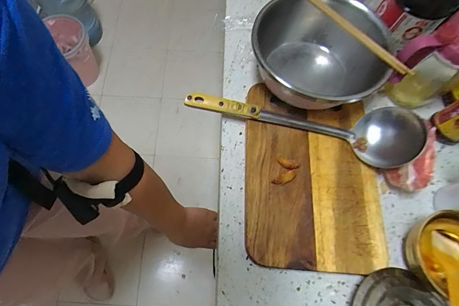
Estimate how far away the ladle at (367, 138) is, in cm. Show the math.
Opposite edges: (185, 105), (424, 121)
True size ≈ 37.5 cm
Apparent size = sqrt((424 - 185)^2 + (121 - 105)^2) = 240 px
Focal length ≈ 280 px
Distance from the camera = focal length * true size / apparent size = 280 * 37.5 / 240 = 43.8 cm
